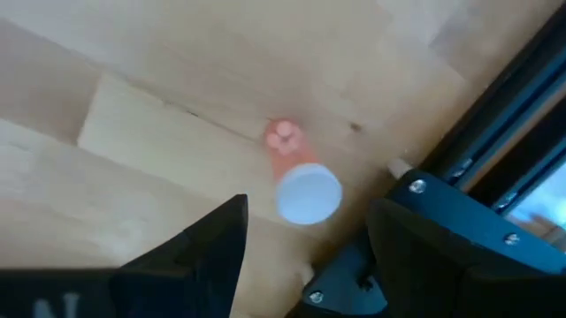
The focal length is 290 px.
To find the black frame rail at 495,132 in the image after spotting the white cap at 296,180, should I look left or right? right
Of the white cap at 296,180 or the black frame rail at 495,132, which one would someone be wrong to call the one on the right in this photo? the white cap
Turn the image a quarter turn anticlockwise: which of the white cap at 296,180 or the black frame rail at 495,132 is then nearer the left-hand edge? the black frame rail
